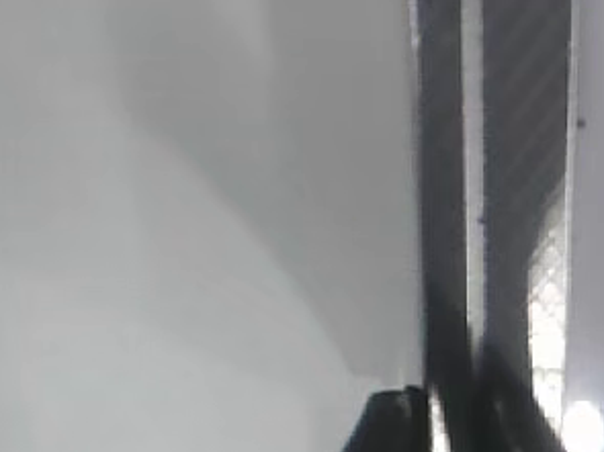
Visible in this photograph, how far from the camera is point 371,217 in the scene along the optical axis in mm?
140

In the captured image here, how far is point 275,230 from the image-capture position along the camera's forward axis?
0.466 feet

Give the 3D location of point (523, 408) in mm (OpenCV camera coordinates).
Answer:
(24, 20, 108)

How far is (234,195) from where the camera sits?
14.0cm

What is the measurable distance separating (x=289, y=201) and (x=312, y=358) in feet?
0.087

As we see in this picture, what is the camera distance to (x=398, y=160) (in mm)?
134

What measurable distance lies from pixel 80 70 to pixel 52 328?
0.041m

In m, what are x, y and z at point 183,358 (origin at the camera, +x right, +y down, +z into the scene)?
(-0.017, 0.020, 0.154)

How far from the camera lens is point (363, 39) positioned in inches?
5.01

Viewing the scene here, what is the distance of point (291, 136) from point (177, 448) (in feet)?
0.187

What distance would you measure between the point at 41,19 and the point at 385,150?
46mm

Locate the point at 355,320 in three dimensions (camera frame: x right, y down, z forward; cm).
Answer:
(0.8, 1.4, 14.8)

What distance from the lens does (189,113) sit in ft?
0.443

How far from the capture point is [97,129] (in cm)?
13.8

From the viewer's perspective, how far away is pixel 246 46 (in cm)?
13.0

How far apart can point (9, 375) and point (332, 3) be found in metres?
0.075

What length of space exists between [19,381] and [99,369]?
0.040 ft

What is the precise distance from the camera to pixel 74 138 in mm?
138
